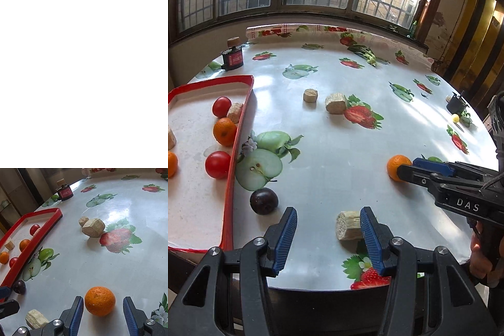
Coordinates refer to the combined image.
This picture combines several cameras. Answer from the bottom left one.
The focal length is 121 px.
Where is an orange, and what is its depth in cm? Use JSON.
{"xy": [100, 301], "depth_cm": 12.0}
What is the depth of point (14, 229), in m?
0.35
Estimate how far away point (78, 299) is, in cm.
11.3
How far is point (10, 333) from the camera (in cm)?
15.0
